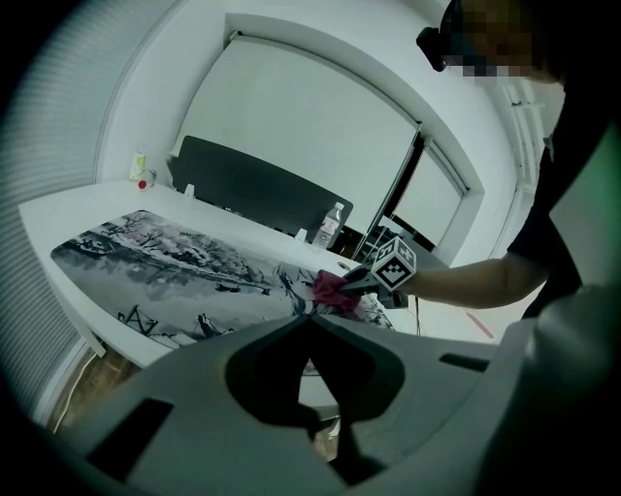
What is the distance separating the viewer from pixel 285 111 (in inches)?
23.13

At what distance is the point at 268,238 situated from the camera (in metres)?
0.534

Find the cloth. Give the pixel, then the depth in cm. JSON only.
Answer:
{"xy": [329, 289], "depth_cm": 36.0}

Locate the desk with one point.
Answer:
(69, 208)

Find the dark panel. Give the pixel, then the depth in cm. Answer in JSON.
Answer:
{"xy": [252, 188], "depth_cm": 55.5}

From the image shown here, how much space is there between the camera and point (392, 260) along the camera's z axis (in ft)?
0.857

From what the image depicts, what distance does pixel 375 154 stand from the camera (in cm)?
73.1

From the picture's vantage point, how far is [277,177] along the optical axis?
0.549 m

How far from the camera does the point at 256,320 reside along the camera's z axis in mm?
219

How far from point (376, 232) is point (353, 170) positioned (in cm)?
47.3

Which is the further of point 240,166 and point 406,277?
point 240,166

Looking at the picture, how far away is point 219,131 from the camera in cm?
57.5

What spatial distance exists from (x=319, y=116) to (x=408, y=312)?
1002 millimetres

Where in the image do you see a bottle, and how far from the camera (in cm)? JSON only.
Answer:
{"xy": [331, 225], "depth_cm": 57.2}

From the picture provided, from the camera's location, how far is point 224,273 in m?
0.276

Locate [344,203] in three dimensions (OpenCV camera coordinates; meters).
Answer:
(0.155, -0.183, 0.619)

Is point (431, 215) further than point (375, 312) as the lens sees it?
Yes

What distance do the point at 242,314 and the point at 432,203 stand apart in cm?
142.4

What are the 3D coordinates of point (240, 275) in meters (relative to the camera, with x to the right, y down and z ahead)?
(-0.149, 0.065, 0.295)

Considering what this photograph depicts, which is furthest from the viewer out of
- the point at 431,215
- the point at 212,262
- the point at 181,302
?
the point at 431,215

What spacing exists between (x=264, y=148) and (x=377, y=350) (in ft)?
2.782
